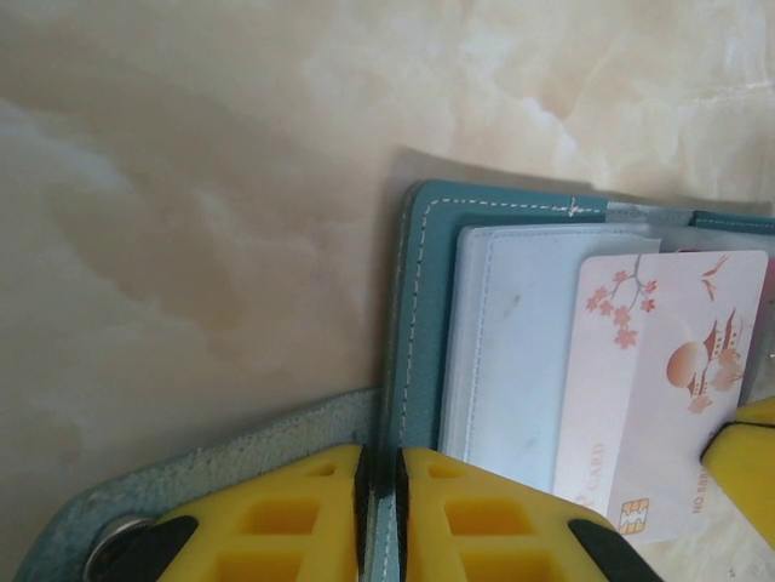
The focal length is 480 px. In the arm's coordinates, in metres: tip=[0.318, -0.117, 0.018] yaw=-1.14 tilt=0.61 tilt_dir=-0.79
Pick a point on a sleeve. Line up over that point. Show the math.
Sleeve: at (509, 340)
Spot straight below the gripper: (383, 469)
Gap right in the picture ≈ 0.026 m
Gap up in the picture ≈ 0.023 m
Picture right, in the arm's axes = (cos(yaw), sin(yaw)) = (cos(-1.14), sin(-1.14)) = (0.418, -0.909)
Picture up, in the arm's axes = (-sin(yaw), cos(yaw)) = (0.909, 0.418)
Move = gap right * picture right + gap up * picture up = 0.026 * (0.418, -0.909) + 0.023 * (0.909, 0.418) = (0.032, -0.014) m
New position = tip + move = (0.318, -0.117) + (0.032, -0.014) = (0.350, -0.131) m
Distance to move = sqrt(0.032^2 + (-0.014)^2) = 0.035 m
Lined up before moving (within 0.02 m)? 0.035 >= 0.02, so no
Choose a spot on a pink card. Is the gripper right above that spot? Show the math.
Pink card: at (660, 376)
Spot straight below the gripper: (383, 469)
Gap right in the picture ≈ 0.074 m
Gap up in the picture ≈ 0.007 m
Picture right, in the arm's axes = (cos(yaw), sin(yaw)) = (cos(-1.14), sin(-1.14)) = (0.418, -0.909)
Picture up, in the arm's axes = (-sin(yaw), cos(yaw)) = (0.909, 0.418)
Move = gap right * picture right + gap up * picture up = 0.074 * (0.418, -0.909) + 0.007 * (0.909, 0.418) = (0.037, -0.064) m
New position = tip + move = (0.318, -0.117) + (0.037, -0.064) = (0.355, -0.181) m
Distance to move = sqrt(0.037^2 + (-0.064)^2) = 0.074 m
Lined up (within 0.02 m)? 0.074 >= 0.02, so no
